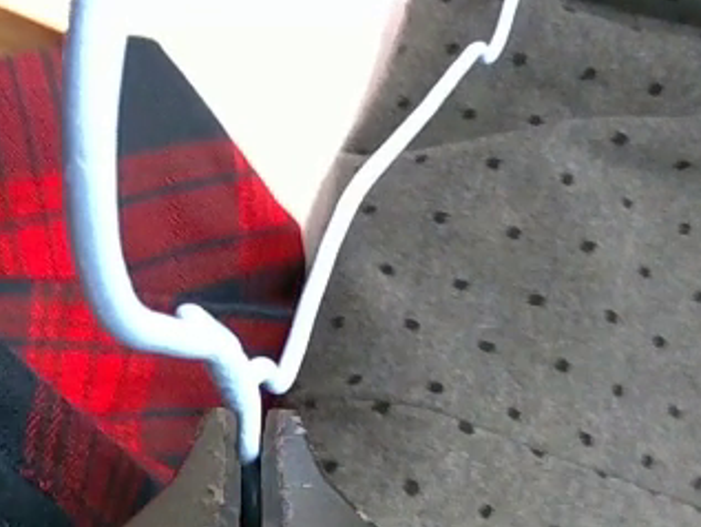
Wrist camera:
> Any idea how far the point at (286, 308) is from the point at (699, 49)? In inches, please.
6.4 inches
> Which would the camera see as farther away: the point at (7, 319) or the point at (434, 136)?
The point at (434, 136)
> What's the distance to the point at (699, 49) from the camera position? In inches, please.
12.0 inches
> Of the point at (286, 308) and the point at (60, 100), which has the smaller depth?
The point at (60, 100)
